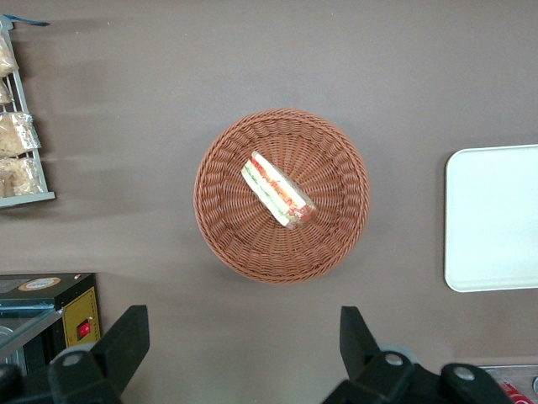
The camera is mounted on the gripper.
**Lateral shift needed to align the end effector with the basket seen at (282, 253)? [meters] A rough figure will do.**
0.03 meters to the right.

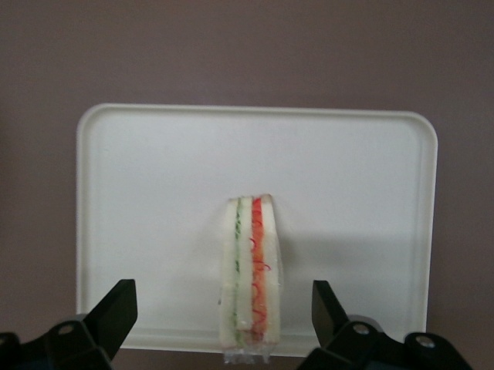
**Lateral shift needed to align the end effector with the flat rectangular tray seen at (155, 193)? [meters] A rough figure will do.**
0.09 meters to the left.

